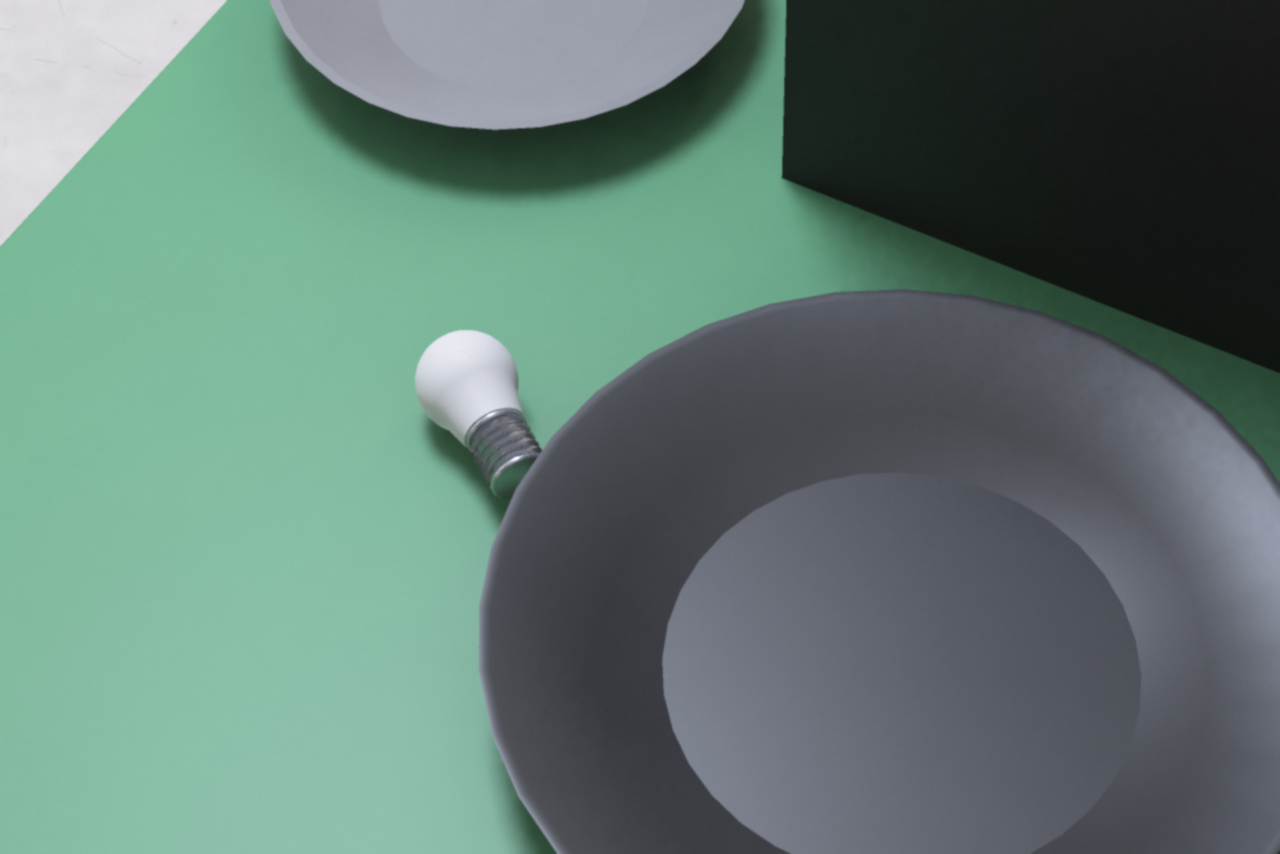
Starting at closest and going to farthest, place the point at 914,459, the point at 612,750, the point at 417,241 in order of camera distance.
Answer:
1. the point at 612,750
2. the point at 914,459
3. the point at 417,241

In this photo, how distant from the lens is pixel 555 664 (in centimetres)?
68.8

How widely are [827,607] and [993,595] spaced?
0.138 feet

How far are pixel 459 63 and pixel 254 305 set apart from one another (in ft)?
0.334

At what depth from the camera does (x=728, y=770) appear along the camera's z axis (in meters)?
0.683

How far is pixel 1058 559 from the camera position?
0.717 meters

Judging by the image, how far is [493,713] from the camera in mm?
670

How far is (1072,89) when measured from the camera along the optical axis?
0.715 m

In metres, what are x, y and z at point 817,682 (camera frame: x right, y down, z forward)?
(0.044, 0.063, 0.698)

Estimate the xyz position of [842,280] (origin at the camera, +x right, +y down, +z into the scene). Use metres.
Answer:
(0.056, -0.040, 0.779)

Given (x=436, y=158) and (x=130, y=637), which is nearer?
(x=130, y=637)

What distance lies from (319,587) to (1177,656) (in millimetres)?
216

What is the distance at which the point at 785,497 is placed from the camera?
0.731 m

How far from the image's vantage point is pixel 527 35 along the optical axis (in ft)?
2.728

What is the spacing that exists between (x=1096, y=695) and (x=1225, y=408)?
10.0 cm

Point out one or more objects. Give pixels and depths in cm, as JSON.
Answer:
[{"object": "bulb", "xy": [479, 405], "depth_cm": 72.8}]

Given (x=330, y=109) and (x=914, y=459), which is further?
(x=330, y=109)

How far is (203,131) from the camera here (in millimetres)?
817
